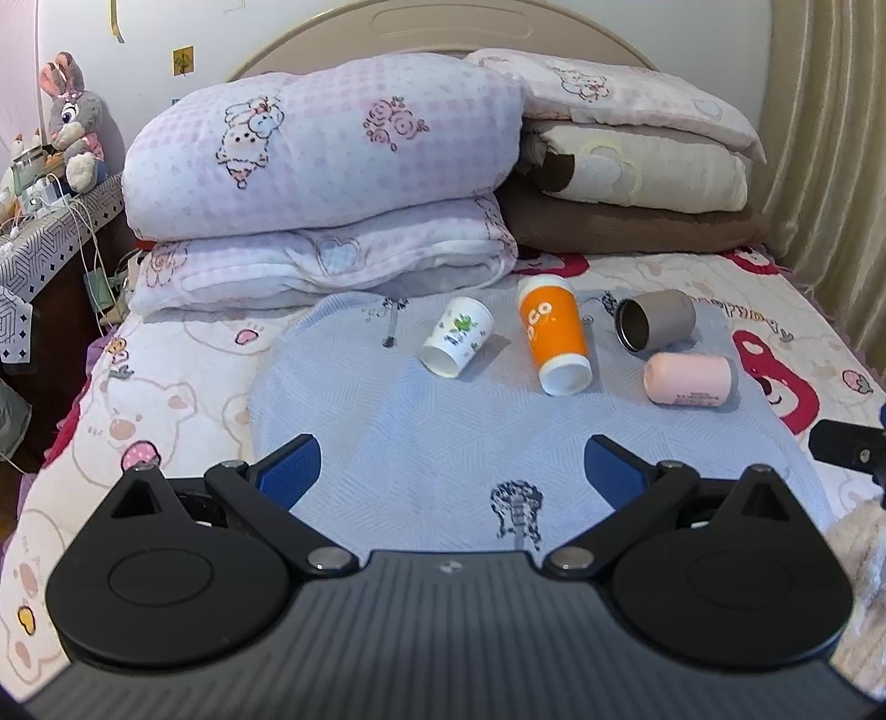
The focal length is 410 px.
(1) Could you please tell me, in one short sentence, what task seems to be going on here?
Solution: A gripper seems to be about to pick up or arrange some cups.
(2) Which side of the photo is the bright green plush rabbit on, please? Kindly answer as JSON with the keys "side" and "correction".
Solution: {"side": "left", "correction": "The plush rabbit is mostly grey and white, not bright green."}
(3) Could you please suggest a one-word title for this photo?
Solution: Bedroom
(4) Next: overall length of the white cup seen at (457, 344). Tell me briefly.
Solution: Approximately 10.0 centimetres.
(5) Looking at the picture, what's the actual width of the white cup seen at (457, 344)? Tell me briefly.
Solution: About 5.8 centimetres across.
